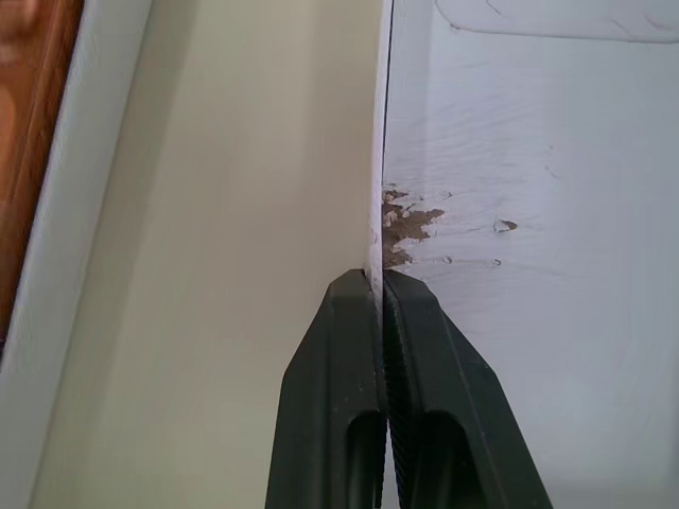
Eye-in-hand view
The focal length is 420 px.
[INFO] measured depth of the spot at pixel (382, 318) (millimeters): 80
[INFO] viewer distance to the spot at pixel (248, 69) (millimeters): 119
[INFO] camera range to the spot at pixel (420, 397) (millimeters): 60
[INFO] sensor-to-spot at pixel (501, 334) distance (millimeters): 107
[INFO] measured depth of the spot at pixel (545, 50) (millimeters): 116
